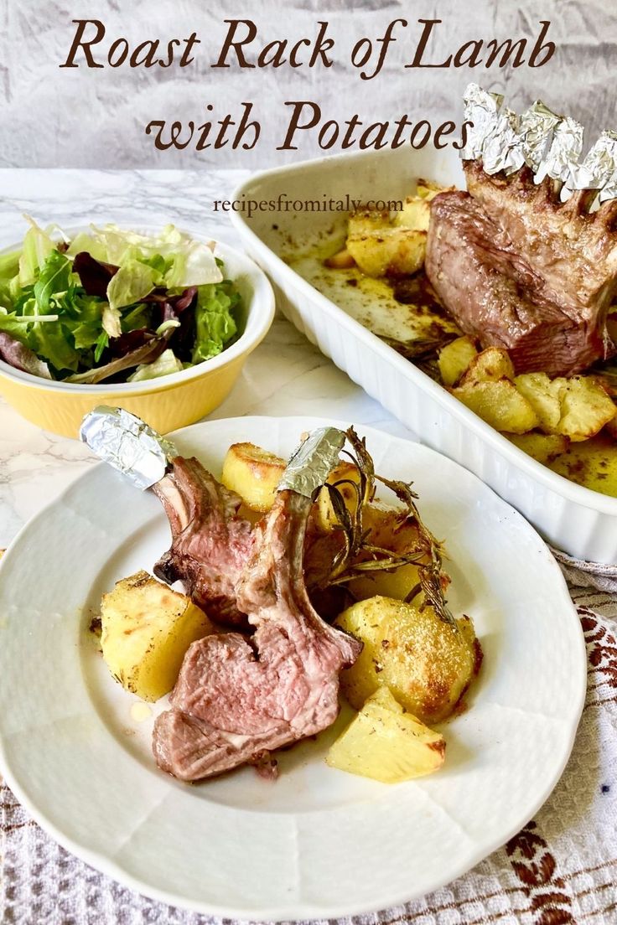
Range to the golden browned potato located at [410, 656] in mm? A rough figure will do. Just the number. 540
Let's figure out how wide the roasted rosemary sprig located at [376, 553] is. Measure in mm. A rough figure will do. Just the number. 52
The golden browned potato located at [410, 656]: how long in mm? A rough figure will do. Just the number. 62
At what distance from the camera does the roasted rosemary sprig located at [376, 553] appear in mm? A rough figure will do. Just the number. 594
